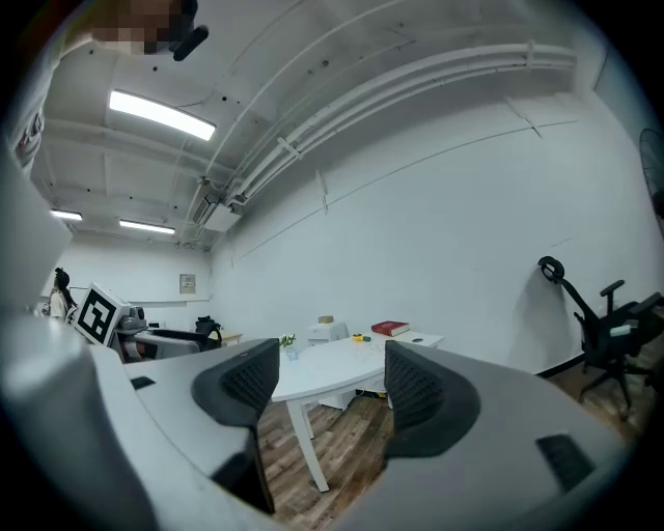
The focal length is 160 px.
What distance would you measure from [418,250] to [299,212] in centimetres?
161.5

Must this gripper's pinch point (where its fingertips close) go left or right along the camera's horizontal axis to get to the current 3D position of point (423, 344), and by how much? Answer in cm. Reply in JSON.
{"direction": "right", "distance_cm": 51.2}

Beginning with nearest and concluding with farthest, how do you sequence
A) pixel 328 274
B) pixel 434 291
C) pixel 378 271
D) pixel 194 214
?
pixel 434 291 < pixel 378 271 < pixel 328 274 < pixel 194 214

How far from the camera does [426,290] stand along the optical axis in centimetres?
117.3

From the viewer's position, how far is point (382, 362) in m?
0.66

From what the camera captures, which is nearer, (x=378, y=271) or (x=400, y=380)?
(x=400, y=380)

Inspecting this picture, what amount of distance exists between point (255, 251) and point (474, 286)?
10.115 feet

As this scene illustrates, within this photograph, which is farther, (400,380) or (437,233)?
(437,233)

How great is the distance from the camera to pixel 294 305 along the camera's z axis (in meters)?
2.04

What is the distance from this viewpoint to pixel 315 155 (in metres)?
2.06

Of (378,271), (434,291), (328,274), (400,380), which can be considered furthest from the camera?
(328,274)

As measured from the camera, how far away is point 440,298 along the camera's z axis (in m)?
1.11

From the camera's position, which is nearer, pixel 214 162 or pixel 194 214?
pixel 214 162

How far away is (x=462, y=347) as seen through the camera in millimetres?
956

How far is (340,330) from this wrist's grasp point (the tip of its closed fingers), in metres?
1.51

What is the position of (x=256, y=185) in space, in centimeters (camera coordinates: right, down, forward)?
(-108.1, -117.0, 204.7)

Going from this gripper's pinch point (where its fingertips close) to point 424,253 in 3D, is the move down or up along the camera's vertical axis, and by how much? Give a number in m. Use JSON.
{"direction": "up", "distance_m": 0.146}

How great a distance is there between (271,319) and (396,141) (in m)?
2.94

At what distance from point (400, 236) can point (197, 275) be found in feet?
18.16

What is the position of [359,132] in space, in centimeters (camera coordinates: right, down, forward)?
(37.9, -172.5, 167.3)

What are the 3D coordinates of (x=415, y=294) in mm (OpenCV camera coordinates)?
(721, 250, 1225)

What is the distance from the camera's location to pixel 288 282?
2137 millimetres

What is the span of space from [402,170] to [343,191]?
2.227 feet

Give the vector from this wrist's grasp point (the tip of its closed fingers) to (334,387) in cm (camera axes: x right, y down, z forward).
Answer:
(2.4, 44.9, 44.0)

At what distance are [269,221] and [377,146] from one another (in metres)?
1.99

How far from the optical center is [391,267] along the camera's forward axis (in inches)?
53.73

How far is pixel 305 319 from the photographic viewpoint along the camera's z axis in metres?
1.91
